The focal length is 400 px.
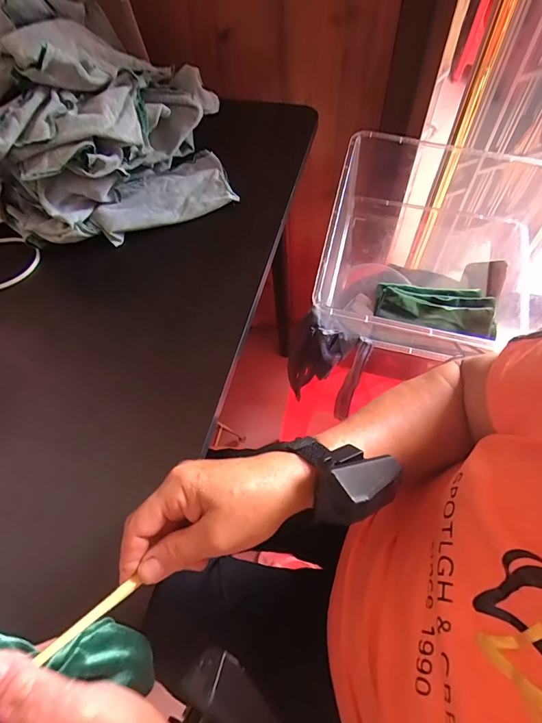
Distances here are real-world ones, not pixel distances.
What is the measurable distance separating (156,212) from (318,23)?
36.7cm

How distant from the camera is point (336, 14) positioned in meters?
0.541

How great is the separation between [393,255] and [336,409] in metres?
0.340

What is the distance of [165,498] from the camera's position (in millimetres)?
262

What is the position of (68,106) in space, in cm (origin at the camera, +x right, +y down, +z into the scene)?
(-20.9, -26.4, 40.9)

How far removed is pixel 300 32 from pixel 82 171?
0.405 m

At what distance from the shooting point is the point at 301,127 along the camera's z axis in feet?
1.977

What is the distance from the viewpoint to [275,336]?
1.225 metres

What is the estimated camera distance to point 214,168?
514mm

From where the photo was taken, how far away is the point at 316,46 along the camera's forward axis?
590mm

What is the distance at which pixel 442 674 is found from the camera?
0.685 ft

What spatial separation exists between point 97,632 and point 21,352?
16.38 inches

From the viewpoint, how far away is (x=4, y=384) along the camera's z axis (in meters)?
0.511

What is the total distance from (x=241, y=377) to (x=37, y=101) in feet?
2.845

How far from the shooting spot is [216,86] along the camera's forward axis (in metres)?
0.605

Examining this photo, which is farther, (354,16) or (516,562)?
(354,16)

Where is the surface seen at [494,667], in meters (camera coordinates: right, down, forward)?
(0.109, 0.149, 0.192)

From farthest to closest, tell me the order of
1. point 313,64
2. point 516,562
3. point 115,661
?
point 313,64 → point 115,661 → point 516,562

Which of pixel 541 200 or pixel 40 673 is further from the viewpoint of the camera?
pixel 541 200

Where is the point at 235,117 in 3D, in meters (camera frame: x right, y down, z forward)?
(-0.054, -0.372, 0.603)

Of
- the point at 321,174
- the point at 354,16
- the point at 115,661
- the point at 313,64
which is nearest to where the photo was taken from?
the point at 115,661

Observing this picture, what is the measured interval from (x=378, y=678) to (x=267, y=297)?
91.3cm

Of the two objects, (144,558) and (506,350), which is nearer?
(144,558)
